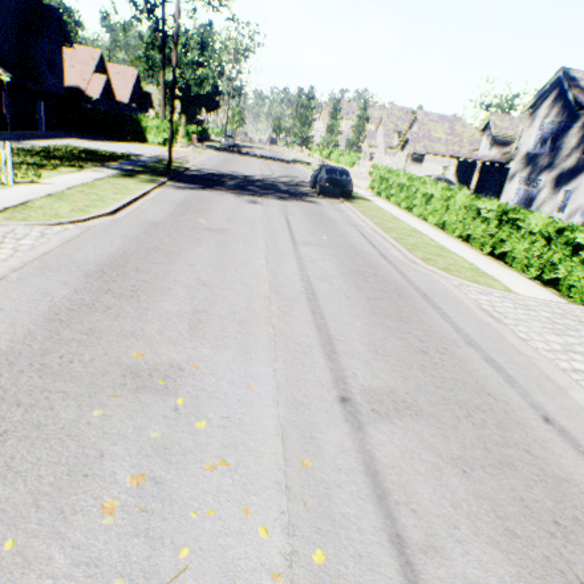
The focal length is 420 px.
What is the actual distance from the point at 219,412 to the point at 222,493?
3.63 feet

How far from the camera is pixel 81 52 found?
146 feet

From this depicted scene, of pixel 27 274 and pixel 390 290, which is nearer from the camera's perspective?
pixel 27 274

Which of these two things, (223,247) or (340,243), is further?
(340,243)

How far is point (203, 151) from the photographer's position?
41450 millimetres

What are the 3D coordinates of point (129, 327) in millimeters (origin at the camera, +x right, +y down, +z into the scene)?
(-2300, 504, 5928)

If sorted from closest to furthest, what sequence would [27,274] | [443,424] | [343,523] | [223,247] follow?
1. [343,523]
2. [443,424]
3. [27,274]
4. [223,247]

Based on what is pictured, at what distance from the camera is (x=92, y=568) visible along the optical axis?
2696mm

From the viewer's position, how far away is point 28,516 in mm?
2960

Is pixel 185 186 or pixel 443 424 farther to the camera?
pixel 185 186

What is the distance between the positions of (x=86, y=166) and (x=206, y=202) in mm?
7884

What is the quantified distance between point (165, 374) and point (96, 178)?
570 inches

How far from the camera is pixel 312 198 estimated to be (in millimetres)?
22747

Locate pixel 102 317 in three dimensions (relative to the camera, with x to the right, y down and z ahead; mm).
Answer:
(-2733, 380, 6053)

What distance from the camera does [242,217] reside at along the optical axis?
14.8m

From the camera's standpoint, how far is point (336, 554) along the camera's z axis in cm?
312

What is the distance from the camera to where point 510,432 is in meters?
5.06

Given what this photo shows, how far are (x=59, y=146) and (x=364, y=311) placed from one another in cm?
2451

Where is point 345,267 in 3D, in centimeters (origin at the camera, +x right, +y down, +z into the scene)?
(135, -60, 1079)

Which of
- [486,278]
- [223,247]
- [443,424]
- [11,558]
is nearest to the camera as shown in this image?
[11,558]

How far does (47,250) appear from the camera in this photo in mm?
8285

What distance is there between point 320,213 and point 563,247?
31.2 feet

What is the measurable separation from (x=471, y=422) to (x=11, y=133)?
33.8m
